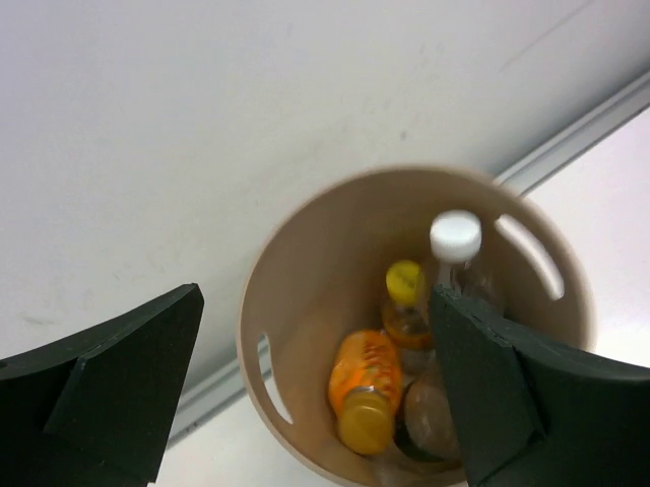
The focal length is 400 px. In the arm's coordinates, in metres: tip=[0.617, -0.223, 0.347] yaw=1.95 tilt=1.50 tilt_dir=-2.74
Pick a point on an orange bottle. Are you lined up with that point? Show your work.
Orange bottle: at (368, 390)
Where the gripper would land if it went straight down: (393, 406)
Offset right in the image ≈ -0.018 m
Offset up in the image ≈ 0.012 m
Image right, in the arm's axes = (cos(yaw), sin(yaw)) = (cos(1.95), sin(1.95)) = (-0.370, 0.929)
Image up, in the arm's axes = (-sin(yaw), cos(yaw)) = (-0.929, -0.370)
Move = offset right × image right + offset up × image up = -0.018 × (-0.370, 0.929) + 0.012 × (-0.929, -0.370) = (-0.004, -0.021) m
New position = tip + move = (0.617, -0.223) + (-0.004, -0.021) = (0.613, -0.244) m
Distance to move = √((-0.004)² + (-0.021)²) = 0.021 m
Lined up (within 0.02 m)? 0.021 ≥ 0.02, so no
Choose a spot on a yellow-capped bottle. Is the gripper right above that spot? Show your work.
Yellow-capped bottle: at (406, 302)
Where the gripper would land if it went straight down: (393, 406)
Offset right in the image ≈ 0.020 m
Offset up in the image ≈ 0.078 m
Image right, in the arm's axes = (cos(yaw), sin(yaw)) = (cos(1.95), sin(1.95)) = (-0.370, 0.929)
Image up, in the arm's axes = (-sin(yaw), cos(yaw)) = (-0.929, -0.370)
Move = offset right × image right + offset up × image up = 0.020 × (-0.370, 0.929) + 0.078 × (-0.929, -0.370) = (-0.080, -0.010) m
New position = tip + move = (0.617, -0.223) + (-0.080, -0.010) = (0.537, -0.233) m
Distance to move = √((-0.080)² + (-0.010)²) = 0.081 m
Lined up (within 0.02 m)? 0.081 ≥ 0.02, so no
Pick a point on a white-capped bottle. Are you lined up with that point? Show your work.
White-capped bottle: at (456, 238)
Where the gripper would land if it went straight down: (393, 406)
Offset right in the image ≈ 0.063 m
Offset up in the image ≈ 0.071 m
Image right, in the arm's axes = (cos(yaw), sin(yaw)) = (cos(1.95), sin(1.95)) = (-0.370, 0.929)
Image up, in the arm's axes = (-sin(yaw), cos(yaw)) = (-0.929, -0.370)
Move = offset right × image right + offset up × image up = 0.063 × (-0.370, 0.929) + 0.071 × (-0.929, -0.370) = (-0.089, 0.032) m
New position = tip + move = (0.617, -0.223) + (-0.089, 0.032) = (0.528, -0.191) m
Distance to move = √((-0.089)² + 0.032²) = 0.095 m
Lined up (within 0.02 m)? 0.095 ≥ 0.02, so no
